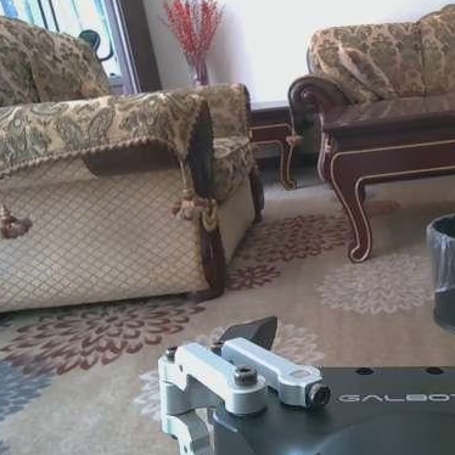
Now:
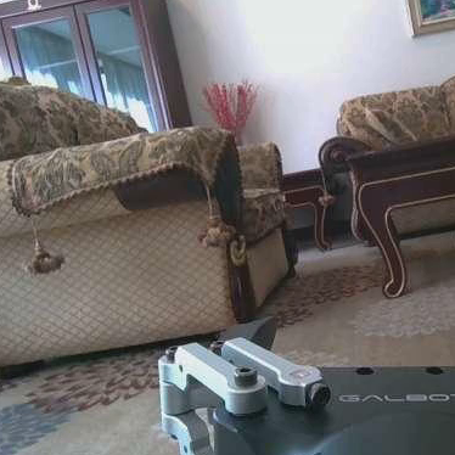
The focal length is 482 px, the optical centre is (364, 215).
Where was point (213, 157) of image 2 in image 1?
[187, 129]
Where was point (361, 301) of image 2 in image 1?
[327, 262]
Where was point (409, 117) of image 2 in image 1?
[383, 54]
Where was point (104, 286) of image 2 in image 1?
[73, 245]
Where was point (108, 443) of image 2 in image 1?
[94, 415]
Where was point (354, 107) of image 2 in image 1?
[326, 39]
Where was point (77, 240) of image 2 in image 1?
[42, 197]
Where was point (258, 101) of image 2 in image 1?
[224, 20]
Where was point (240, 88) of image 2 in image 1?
[204, 4]
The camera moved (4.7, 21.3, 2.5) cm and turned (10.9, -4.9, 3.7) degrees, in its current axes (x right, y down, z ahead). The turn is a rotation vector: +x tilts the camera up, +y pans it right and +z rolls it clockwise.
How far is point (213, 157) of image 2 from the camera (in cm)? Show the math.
Match in image 1: (187, 129)
Lens distortion: small
Corrected for the turn = (187, 129) rotated by (-10.9, 4.9, -3.7) degrees = (232, 232)
Parallax in y = 232 − 157 = 75 px
Pixels from centre = 232 − 215 = 17 px
Depth = (focal length × move down − pixels from centre × move ahead) / parallax = (482 × 21.3 − 17 × 2.5) / 75 = (10266.6 − 42.5) / 75 = 10224.1 / 75 = 136.3 cm
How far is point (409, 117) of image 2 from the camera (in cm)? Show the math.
Match in image 1: (383, 54)
Lens distortion: small
Corrected for the turn = (383, 54) rotated by (-10.9, 4.9, -3.7) degrees = (416, 148)
Parallax in y = 148 − 117 = 31 px
Pixels from centre = 148 − 215 = -67 px
Depth = (focal length × move down − pixels from centre × move ahead) / parallax = (482 × 21.3 − (-67) × 2.5) / 31 = (10266.6 − (-167.5)) / 31 = 10434.1 / 31 = 336.6 cm
